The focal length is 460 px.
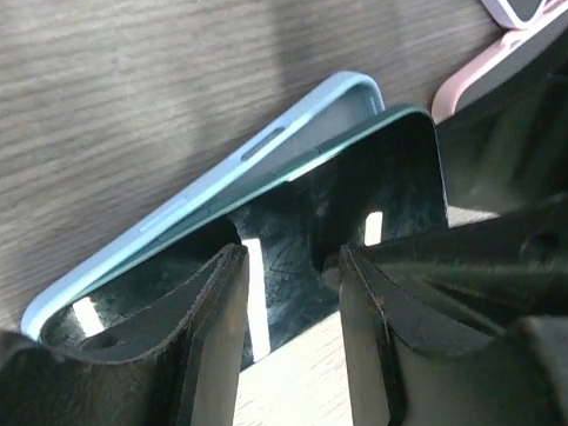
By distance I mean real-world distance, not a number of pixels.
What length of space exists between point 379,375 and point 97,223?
0.346 feet

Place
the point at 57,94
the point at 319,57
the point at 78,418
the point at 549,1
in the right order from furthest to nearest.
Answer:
1. the point at 549,1
2. the point at 319,57
3. the point at 57,94
4. the point at 78,418

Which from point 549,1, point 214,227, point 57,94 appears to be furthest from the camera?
point 549,1

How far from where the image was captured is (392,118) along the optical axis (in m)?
0.161

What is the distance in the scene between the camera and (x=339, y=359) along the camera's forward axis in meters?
0.248

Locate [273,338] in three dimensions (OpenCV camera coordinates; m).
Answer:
(-0.004, 0.049, 0.184)

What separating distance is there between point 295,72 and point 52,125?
0.273 feet

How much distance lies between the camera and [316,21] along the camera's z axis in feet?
0.541

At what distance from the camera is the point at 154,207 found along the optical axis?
0.156m

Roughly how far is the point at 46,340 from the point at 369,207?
0.116 metres

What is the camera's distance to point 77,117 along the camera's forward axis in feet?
0.435

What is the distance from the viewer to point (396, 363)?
2.51 inches

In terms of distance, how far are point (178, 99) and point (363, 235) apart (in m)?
0.085

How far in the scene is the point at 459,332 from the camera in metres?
0.076

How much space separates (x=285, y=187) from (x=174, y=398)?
98 millimetres

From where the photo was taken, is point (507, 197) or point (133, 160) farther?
point (507, 197)

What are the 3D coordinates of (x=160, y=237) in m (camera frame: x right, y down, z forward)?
(-0.039, 0.008, 0.147)

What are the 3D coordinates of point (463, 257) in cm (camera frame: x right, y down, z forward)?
(4.9, 1.2, 12.4)

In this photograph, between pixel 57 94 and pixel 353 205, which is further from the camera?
pixel 353 205

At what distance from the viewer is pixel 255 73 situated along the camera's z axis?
0.159 meters

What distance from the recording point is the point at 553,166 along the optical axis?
0.165 metres

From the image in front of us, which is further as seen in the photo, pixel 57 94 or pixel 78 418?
pixel 57 94

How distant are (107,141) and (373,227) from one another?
0.326 ft
